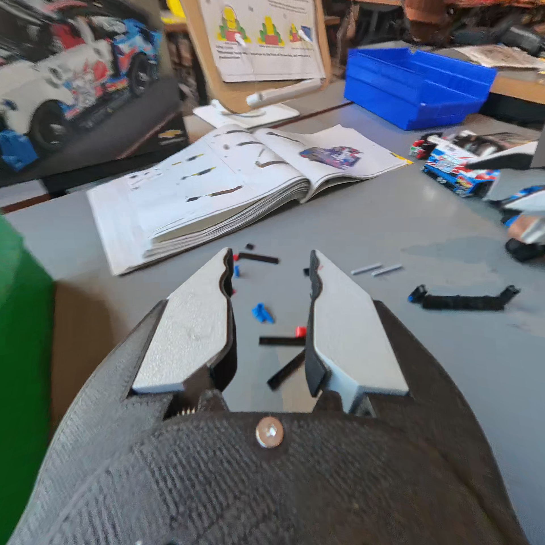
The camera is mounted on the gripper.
Input: How far away from the viewer does the surface at column 490, row 440 sit?
A: 44.5 cm
B: 27.6 cm
C: 10.7 cm
D: 17.2 cm
Output: D: 17.2 cm
Input: What's the distance from my viewpoint to the surface at column 526, row 278?
A: 62.4 cm
B: 41.1 cm
C: 17.8 cm
D: 27.1 cm
Output: D: 27.1 cm
Input: Are the camera and the surface at column 108, row 62 separated by more than 20 cm?
A: No
B: Yes
Output: B: Yes
Input: Quick one: depth of the surface at column 127, row 187?
A: 34.2 cm
B: 68.8 cm
Output: A: 34.2 cm
